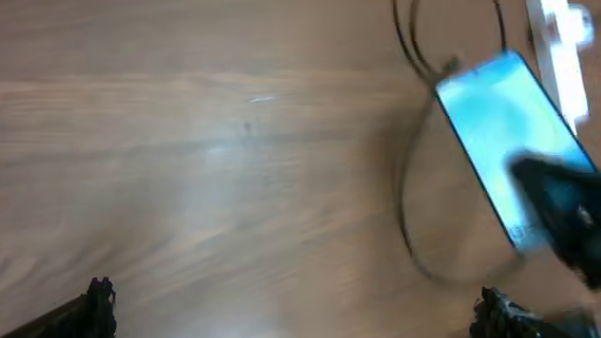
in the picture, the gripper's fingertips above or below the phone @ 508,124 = Below.
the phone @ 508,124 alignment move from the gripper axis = 6.8 in right and 1.0 in down.
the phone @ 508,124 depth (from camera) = 12.3 in.
